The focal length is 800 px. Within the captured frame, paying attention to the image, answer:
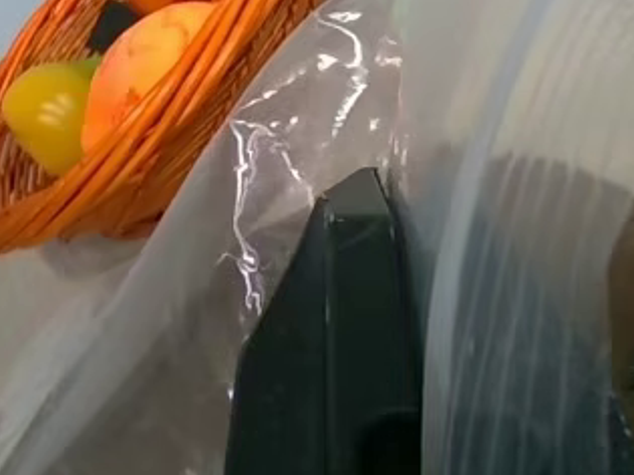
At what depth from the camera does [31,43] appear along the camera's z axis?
489 mm

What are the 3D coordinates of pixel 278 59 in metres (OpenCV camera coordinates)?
(-0.006, -0.029, 0.128)

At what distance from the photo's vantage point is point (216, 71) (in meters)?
0.29

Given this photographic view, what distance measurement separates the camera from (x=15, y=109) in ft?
1.35

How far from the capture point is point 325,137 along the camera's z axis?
11.6 centimetres

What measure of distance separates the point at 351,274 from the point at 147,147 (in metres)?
0.24

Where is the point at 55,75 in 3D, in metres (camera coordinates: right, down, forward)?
(-0.139, -0.086, 0.413)

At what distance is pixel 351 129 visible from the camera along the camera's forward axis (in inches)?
4.48

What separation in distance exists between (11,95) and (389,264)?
38.7 centimetres

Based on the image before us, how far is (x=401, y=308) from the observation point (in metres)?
0.07

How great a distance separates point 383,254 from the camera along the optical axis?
0.08 metres

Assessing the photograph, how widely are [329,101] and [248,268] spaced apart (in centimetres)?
2.8

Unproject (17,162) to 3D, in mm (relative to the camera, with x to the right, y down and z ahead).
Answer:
(-167, -43, 438)

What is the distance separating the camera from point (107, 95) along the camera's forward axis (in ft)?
1.18

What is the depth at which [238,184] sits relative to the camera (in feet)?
0.39

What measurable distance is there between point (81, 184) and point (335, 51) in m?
0.21

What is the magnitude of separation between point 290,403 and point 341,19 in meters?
0.08

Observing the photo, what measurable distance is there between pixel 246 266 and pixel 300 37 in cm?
3.9
